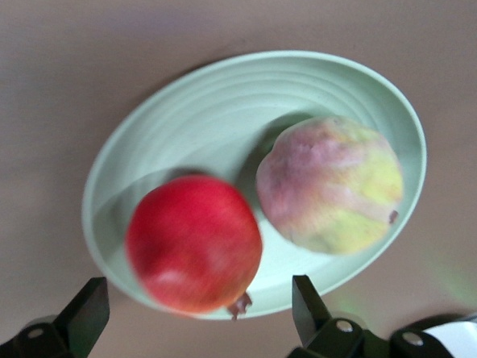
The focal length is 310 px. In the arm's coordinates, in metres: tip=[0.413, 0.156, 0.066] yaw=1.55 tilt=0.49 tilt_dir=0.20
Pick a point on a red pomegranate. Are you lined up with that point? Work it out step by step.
Red pomegranate: at (193, 243)
Where the gripper would land: (200, 281)
Error right in the picture ≈ -0.002 m
Error up in the picture ≈ 0.027 m
Picture right, in the arm's axes = (cos(yaw), sin(yaw)) = (cos(1.55), sin(1.55)) = (0.021, 1.000)
Picture up, in the arm's axes = (-sin(yaw), cos(yaw)) = (-1.000, 0.021)
Move = error right · picture right + error up · picture up = -0.002 · (0.021, 1.000) + 0.027 · (-1.000, 0.021) = (-0.027, -0.001) m
New position = tip + move = (0.413, 0.156) + (-0.027, -0.001) = (0.386, 0.155) m
Distance to move = √((-0.027)² + (-0.001)²) = 0.027 m
Lined up (within 0.02 m)? 0.027 ≥ 0.02, so no
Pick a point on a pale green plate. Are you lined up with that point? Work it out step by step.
Pale green plate: at (203, 126)
Where the gripper would land: (200, 281)
Error right in the picture ≈ 0.010 m
Error up in the picture ≈ 0.057 m
Picture right, in the arm's axes = (cos(yaw), sin(yaw)) = (cos(1.55), sin(1.55)) = (0.021, 1.000)
Picture up, in the arm's axes = (-sin(yaw), cos(yaw)) = (-1.000, 0.021)
Move = error right · picture right + error up · picture up = 0.010 · (0.021, 1.000) + 0.057 · (-1.000, 0.021) = (-0.057, 0.011) m
New position = tip + move = (0.413, 0.156) + (-0.057, 0.011) = (0.356, 0.167) m
Distance to move = √((-0.057)² + 0.011²) = 0.058 m
Lined up (within 0.02 m)? 0.058 ≥ 0.02, so no
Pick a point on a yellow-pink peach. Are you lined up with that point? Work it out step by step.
Yellow-pink peach: at (330, 185)
Where the gripper would land: (200, 281)
Error right in the picture ≈ 0.065 m
Error up in the picture ≈ 0.051 m
Picture right, in the arm's axes = (cos(yaw), sin(yaw)) = (cos(1.55), sin(1.55)) = (0.021, 1.000)
Picture up, in the arm's axes = (-sin(yaw), cos(yaw)) = (-1.000, 0.021)
Move = error right · picture right + error up · picture up = 0.065 · (0.021, 1.000) + 0.051 · (-1.000, 0.021) = (-0.050, 0.066) m
New position = tip + move = (0.413, 0.156) + (-0.050, 0.066) = (0.363, 0.222) m
Distance to move = √((-0.050)² + 0.066²) = 0.083 m
Lined up (within 0.02 m)? 0.083 ≥ 0.02, so no
